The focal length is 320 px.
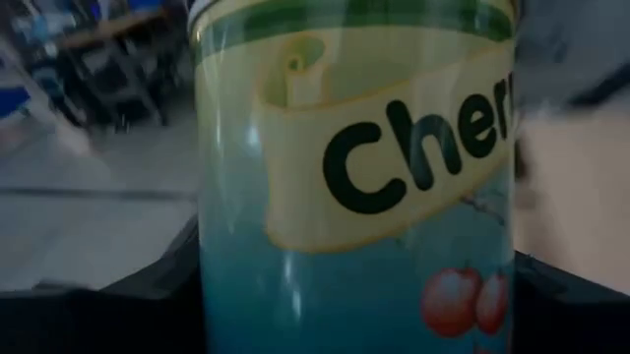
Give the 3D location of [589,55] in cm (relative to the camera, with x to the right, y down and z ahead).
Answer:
(186.7, -85.9, 216.6)

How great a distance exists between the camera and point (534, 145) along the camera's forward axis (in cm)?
34.9

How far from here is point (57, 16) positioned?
9.811 feet

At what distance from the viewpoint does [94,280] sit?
180.6 cm

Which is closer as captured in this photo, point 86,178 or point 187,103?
point 86,178

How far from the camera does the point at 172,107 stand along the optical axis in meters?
3.69

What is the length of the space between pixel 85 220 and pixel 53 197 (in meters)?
0.73

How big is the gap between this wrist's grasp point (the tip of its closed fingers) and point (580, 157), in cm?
33.1

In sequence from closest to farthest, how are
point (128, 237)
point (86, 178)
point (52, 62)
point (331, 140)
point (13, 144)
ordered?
point (331, 140), point (128, 237), point (86, 178), point (52, 62), point (13, 144)

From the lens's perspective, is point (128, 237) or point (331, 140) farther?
point (128, 237)

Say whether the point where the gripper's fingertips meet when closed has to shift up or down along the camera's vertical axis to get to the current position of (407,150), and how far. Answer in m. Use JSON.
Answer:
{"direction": "up", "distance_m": 0.024}

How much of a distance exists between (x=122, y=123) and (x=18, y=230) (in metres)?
1.56

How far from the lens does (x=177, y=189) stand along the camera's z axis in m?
2.33

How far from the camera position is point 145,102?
11.123 ft

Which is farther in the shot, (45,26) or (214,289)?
(45,26)

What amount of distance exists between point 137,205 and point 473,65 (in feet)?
8.61

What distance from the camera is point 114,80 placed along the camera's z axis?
339.7 cm

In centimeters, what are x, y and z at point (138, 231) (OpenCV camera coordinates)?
(-116.1, 33.2, 205.3)

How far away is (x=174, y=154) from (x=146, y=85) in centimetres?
130.9

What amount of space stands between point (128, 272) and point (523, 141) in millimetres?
2013

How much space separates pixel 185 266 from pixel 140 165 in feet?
10.17

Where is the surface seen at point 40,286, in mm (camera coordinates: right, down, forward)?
(-1647, 633, 1877)

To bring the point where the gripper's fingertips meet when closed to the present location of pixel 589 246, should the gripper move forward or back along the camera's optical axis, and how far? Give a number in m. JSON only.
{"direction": "forward", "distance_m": 0.139}

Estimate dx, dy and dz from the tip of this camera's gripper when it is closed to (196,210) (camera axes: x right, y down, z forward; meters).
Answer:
(-0.798, 0.180, 1.961)

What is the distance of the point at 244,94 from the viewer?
56 millimetres

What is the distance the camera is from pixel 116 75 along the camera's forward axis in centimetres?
337.8

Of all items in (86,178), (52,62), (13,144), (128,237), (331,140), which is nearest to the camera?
(331,140)
